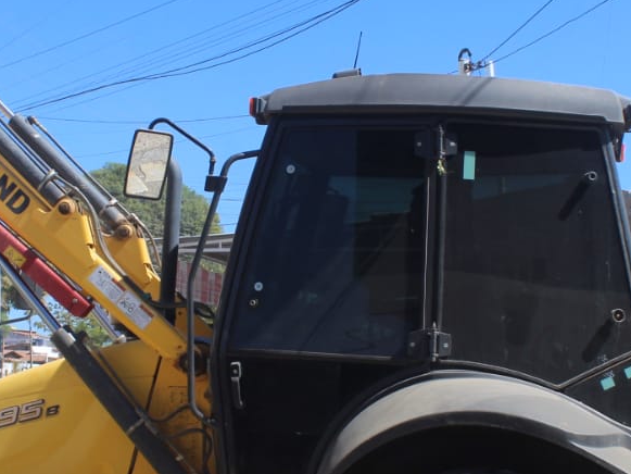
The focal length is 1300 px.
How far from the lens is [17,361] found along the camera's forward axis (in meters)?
12.6

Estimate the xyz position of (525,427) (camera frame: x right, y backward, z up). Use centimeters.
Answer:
(71, -447, -65)

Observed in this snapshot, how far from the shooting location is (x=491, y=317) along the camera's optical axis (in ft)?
16.1

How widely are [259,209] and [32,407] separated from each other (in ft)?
4.91

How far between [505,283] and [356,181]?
2.26 feet

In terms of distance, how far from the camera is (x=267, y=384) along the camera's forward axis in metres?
4.99

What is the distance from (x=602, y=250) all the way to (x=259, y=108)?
1429 millimetres

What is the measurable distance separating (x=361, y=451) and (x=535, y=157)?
1.35 metres

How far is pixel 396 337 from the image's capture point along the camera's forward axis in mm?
4908

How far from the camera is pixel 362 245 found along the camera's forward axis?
500 cm

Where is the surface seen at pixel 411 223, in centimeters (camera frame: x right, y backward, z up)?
(36, -497, 5)

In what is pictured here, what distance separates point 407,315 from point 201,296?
1609 mm

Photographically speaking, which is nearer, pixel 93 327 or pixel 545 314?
pixel 545 314

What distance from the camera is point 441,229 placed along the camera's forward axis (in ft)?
16.1

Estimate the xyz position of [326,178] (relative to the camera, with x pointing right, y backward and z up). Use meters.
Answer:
(0.04, -5.05, 0.22)

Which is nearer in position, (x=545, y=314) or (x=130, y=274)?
(x=545, y=314)

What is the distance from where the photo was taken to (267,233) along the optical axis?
505 cm

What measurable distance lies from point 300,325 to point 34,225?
158cm

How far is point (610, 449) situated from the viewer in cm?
457

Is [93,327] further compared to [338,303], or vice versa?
[93,327]

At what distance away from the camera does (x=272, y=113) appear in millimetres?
5113
